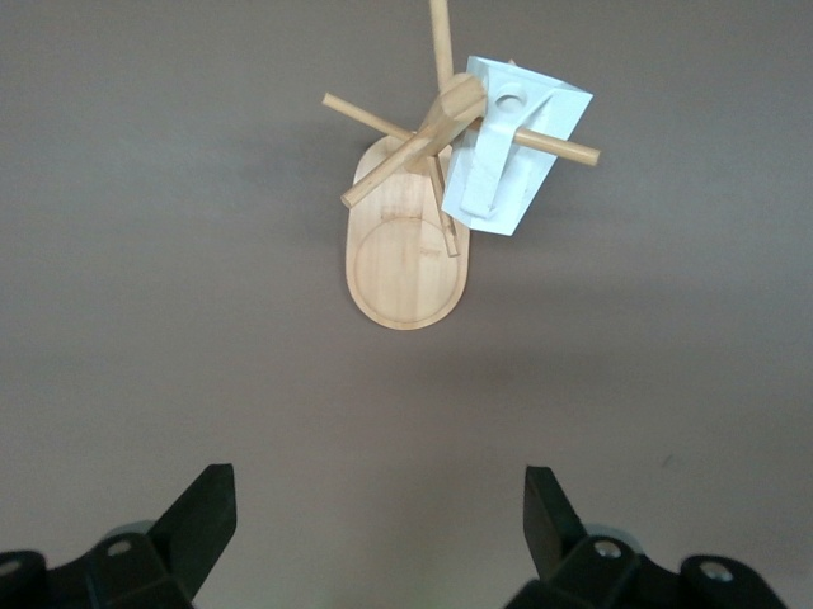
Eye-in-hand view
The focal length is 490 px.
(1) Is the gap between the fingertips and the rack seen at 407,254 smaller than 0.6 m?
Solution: yep
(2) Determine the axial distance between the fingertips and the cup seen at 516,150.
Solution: 15.9 cm
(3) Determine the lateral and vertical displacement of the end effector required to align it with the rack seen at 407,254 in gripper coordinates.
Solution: 0.6 cm to the right and 9.0 cm up
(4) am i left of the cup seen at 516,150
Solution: yep
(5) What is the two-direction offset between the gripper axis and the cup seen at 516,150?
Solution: 7.7 cm to the right and 15.0 cm up
